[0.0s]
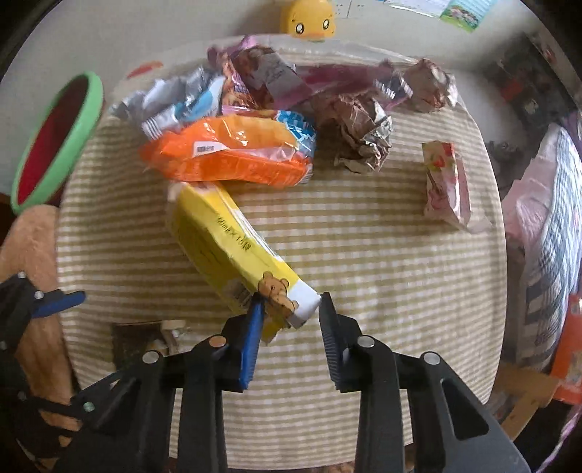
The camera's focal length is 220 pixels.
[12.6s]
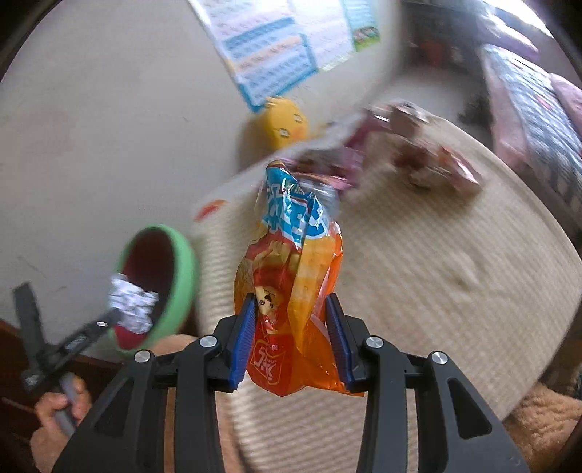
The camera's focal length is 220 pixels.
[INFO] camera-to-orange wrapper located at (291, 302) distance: 0.106 m
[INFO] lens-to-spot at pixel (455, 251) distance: 0.214 m
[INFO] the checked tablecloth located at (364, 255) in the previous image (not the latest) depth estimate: 0.175 m
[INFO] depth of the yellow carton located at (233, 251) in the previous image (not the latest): 0.109 m
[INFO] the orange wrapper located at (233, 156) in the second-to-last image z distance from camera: 0.116 m
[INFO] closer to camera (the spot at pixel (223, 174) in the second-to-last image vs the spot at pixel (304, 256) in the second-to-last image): the spot at pixel (223, 174) in the second-to-last image
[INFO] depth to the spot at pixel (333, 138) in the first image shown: 0.187 m
